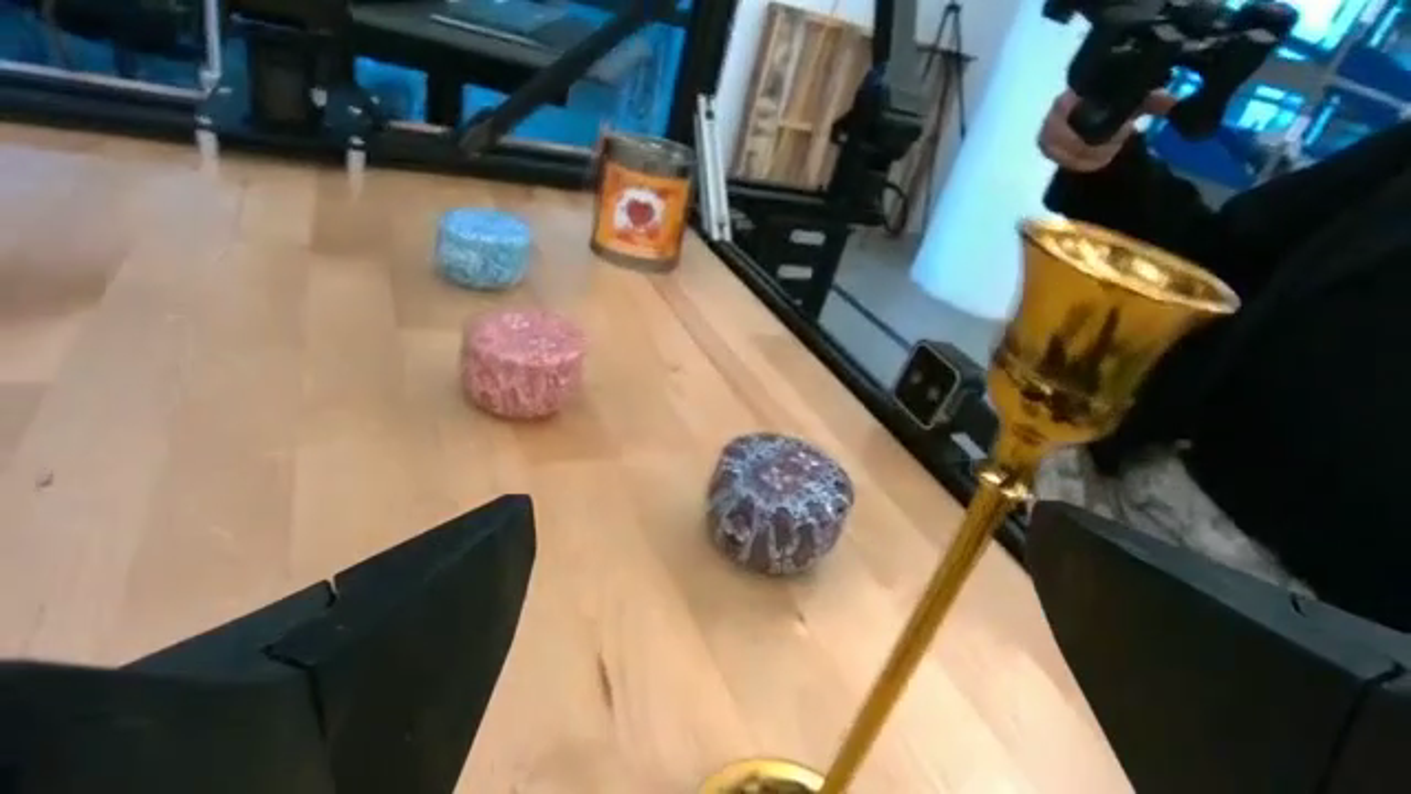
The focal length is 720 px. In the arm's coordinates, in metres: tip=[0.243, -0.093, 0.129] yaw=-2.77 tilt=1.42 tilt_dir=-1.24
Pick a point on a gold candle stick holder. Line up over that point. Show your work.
Gold candle stick holder: pixel (1118, 298)
Where the gripper would land: below the image
Offset right in the image ≈ 0.038 m
Offset up in the image ≈ 0.010 m
Image right, in the arm's axes = (cos(yaw), sin(yaw)) = (cos(-2.77), sin(-2.77)) = (-0.932, -0.363)
Image up, in the arm's axes = (-sin(yaw), cos(yaw)) = (0.363, -0.932)
Move = offset right * image right + offset up * image up = 0.038 * (-0.932, -0.363) + 0.010 * (0.363, -0.932) = (-0.032, -0.023) m
Target = tip + move = (0.243, -0.093) + (-0.032, -0.023) = (0.211, -0.116) m
Distance to move = sqrt((-0.032)^2 + (-0.023)^2) = 0.039 m
Already lined up (within 0.02 m)? 0.039 >= 0.02, so no
